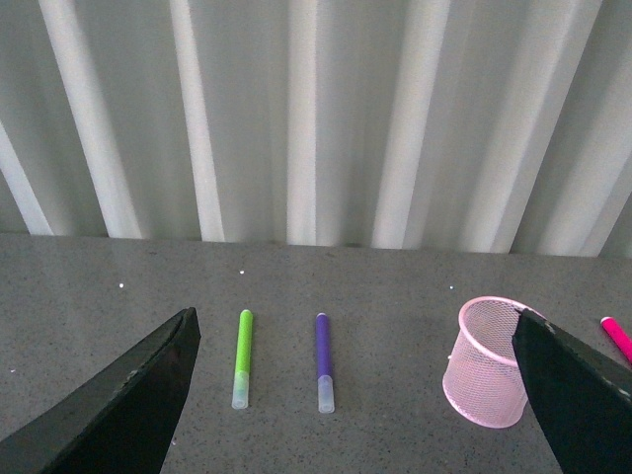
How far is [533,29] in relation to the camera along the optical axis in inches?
19.63

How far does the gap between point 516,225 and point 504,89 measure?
0.225m

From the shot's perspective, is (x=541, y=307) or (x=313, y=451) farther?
(x=541, y=307)

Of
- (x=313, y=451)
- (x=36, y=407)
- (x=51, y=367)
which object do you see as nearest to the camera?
(x=313, y=451)

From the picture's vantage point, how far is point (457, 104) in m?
0.560

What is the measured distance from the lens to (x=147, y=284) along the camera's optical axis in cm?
55.6

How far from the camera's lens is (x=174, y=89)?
0.556m

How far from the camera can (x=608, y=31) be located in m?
0.514

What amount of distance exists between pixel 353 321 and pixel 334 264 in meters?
0.134

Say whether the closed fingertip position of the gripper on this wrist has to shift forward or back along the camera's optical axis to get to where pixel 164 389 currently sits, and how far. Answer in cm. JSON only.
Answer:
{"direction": "back", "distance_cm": 2.0}

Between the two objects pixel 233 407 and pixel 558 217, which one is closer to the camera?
pixel 233 407

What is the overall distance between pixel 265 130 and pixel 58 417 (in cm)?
57.0

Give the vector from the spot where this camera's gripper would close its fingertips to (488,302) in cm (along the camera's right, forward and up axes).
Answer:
(16.7, 29.8, -3.9)

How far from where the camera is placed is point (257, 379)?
0.424 meters

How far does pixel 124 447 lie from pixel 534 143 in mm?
634

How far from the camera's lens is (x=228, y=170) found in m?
0.592

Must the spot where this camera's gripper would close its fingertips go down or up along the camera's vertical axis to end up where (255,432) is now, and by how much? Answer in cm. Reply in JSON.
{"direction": "down", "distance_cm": 15.8}

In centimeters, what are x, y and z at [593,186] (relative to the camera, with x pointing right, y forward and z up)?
(43.1, 60.4, 8.8)

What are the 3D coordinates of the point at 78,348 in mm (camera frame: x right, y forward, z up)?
(-275, 452, -122)

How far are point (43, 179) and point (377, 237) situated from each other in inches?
21.22

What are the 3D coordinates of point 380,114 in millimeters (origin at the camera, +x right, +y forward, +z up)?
(94, 570, 187)

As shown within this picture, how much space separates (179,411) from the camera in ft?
0.296

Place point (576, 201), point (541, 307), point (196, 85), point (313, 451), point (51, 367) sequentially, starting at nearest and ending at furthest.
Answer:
point (313, 451)
point (51, 367)
point (196, 85)
point (541, 307)
point (576, 201)

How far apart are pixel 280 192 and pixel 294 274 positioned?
0.141 meters

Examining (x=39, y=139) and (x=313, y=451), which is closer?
(x=313, y=451)

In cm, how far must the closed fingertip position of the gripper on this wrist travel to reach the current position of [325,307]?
43.4

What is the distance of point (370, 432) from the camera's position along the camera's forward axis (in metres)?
0.378
